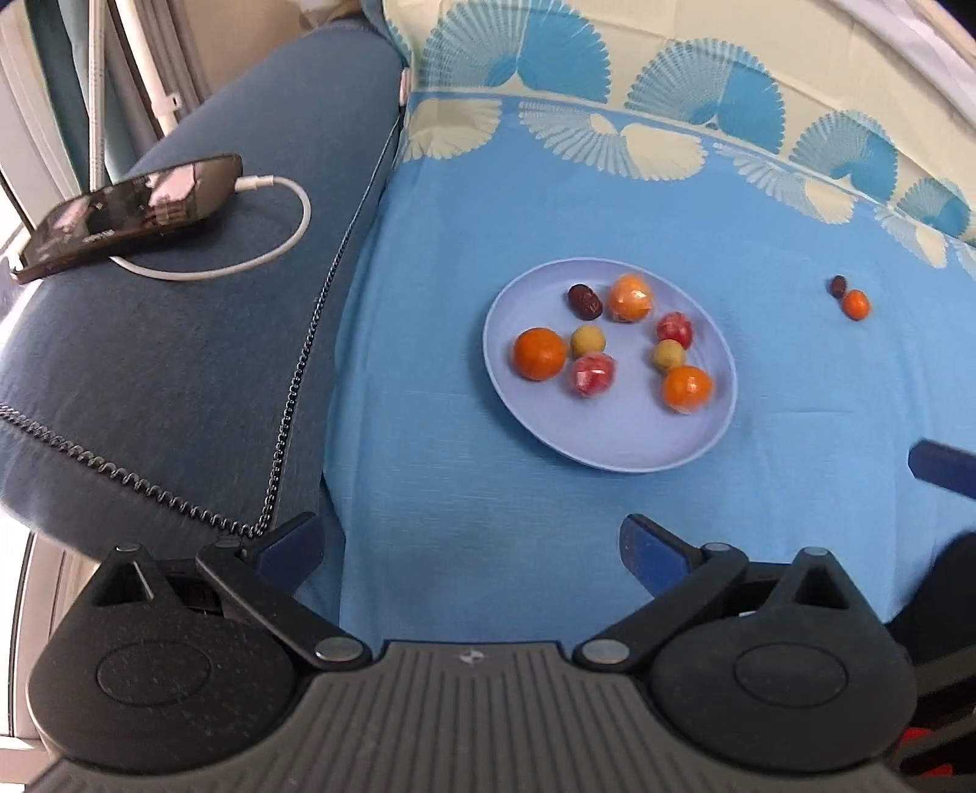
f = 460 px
Operator: Width across the orange at (540, 351), please. (in cm) Number only.
Robot: 3.8
Operator: How much distance separates the camera from the yellow ball at (587, 340) in cm? Number only.
Robot: 32.9
Operator: Depth of the phone at (120, 218) from the viewer in cm? Number only.
Robot: 18.5
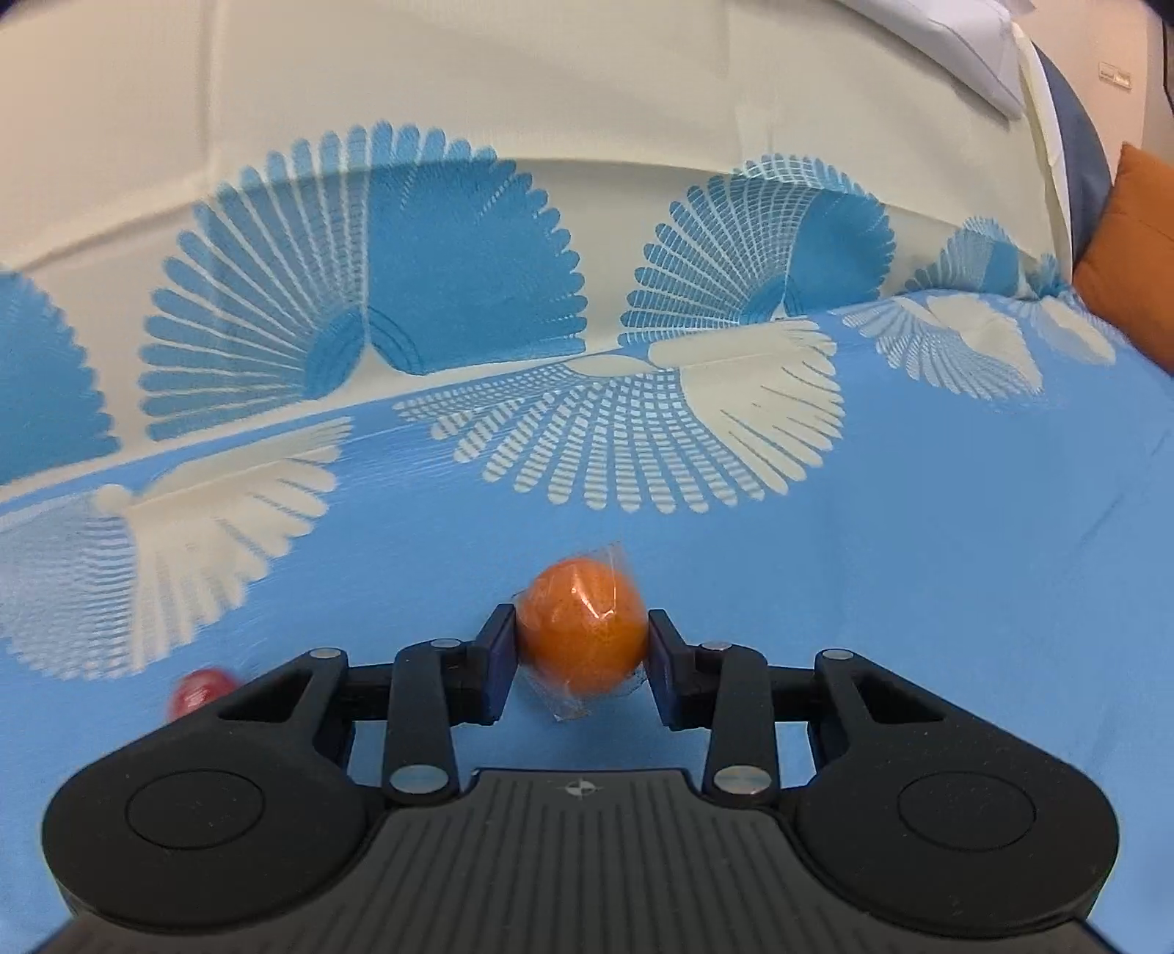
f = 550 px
Operator: Width across the orange fruit at (580, 614), please. (in cm) Number only.
Robot: 3.2
Operator: How much distance separates the camera from the orange fruit at (580, 614) in cm? Number only.
Robot: 12.4
